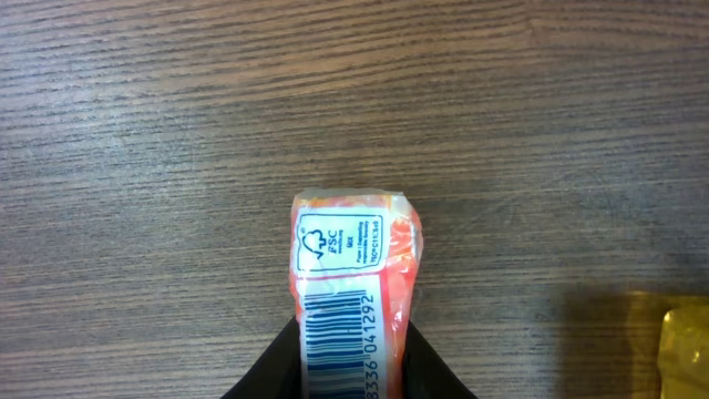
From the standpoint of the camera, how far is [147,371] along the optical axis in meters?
0.135

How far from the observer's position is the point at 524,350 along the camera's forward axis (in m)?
0.129

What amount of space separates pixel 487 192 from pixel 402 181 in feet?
0.097

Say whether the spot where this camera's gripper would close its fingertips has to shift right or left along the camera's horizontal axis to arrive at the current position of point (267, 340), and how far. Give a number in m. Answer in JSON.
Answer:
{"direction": "left", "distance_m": 0.031}

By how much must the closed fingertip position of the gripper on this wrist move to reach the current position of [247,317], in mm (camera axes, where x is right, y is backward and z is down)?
(-38, -37, 9)

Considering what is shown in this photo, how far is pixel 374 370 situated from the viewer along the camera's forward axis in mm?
71

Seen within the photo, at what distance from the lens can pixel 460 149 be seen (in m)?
0.122

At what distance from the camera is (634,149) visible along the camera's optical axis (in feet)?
0.393

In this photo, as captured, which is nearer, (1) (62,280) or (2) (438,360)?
(2) (438,360)

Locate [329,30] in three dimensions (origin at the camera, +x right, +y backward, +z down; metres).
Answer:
(-0.007, -0.119, -0.056)

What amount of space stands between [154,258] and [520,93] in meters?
0.140

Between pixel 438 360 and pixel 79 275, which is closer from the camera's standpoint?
pixel 438 360

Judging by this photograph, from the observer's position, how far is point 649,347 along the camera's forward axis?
12.8 centimetres

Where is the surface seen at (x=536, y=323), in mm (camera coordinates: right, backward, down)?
(67, -128, 45)

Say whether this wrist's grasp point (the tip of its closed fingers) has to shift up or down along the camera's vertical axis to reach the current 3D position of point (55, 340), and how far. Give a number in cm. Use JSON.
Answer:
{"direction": "down", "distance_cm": 1.9}

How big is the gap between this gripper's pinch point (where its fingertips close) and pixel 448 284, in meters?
0.048

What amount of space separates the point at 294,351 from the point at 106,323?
0.103m

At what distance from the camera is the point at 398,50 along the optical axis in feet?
0.390

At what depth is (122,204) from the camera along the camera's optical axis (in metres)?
0.128

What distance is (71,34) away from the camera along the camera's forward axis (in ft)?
0.399

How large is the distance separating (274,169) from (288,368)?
7.4 cm

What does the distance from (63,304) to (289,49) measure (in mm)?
126

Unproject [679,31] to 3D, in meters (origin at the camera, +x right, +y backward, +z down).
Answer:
(0.106, -0.115, -0.054)

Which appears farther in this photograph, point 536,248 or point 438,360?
point 536,248

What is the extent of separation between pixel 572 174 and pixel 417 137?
0.054 m
